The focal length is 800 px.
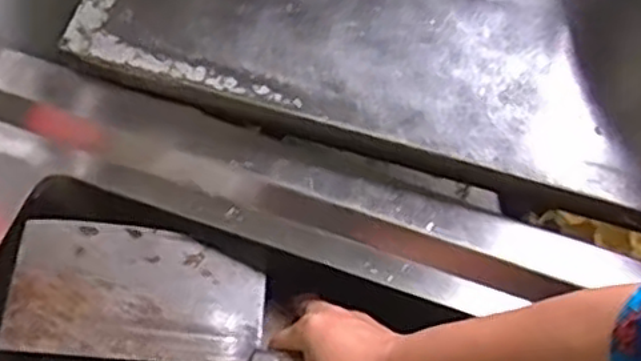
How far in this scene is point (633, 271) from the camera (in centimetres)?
56.2

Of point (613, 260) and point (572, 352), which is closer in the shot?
point (572, 352)

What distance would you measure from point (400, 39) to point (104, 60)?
0.220 metres

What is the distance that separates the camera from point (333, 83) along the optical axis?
0.590m

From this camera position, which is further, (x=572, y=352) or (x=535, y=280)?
(x=535, y=280)

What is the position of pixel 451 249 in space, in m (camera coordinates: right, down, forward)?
(0.095, 0.050, 0.579)

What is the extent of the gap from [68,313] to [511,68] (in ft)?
1.185

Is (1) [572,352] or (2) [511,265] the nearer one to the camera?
(1) [572,352]

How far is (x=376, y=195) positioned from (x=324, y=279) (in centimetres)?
7.3

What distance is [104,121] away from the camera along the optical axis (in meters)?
0.638

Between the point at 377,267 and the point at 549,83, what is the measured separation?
0.188 m

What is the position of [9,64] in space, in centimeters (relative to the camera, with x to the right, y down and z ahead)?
(-24.1, -9.0, 64.7)

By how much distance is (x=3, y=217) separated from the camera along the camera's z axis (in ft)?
2.144

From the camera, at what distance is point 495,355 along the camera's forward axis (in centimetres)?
48.6

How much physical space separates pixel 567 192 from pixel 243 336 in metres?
0.254

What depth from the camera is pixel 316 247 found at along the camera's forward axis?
596 mm

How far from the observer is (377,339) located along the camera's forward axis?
1.820 feet

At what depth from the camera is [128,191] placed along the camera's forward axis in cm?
62.2

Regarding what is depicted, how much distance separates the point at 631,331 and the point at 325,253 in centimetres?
23.8

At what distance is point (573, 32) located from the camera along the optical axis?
61.1cm

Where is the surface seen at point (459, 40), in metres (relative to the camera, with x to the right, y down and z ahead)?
(0.105, -0.106, 0.603)
